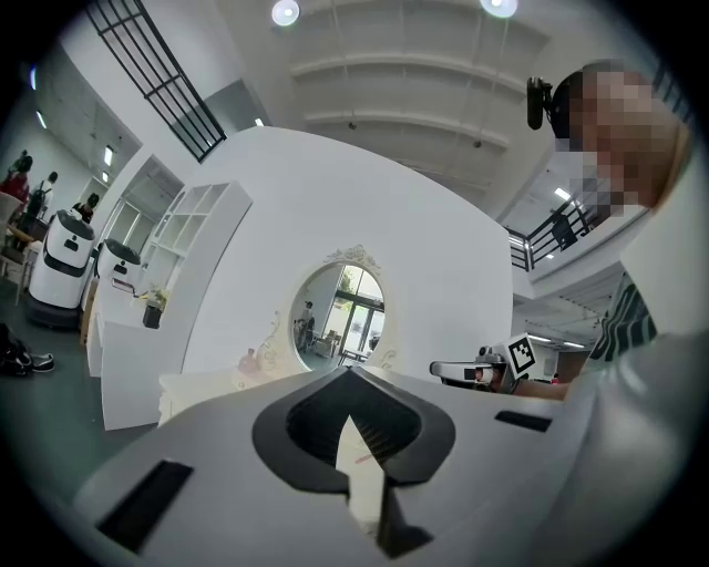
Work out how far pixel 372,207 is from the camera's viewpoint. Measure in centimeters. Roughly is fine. approximately 97 centimeters
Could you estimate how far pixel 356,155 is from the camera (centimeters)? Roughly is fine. approximately 118 centimeters
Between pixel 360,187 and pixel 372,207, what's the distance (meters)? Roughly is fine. approximately 0.21 meters
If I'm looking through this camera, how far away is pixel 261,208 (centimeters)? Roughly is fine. approximately 113 centimeters
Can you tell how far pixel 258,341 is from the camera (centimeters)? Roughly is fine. approximately 80 centimeters
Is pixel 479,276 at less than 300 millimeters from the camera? no
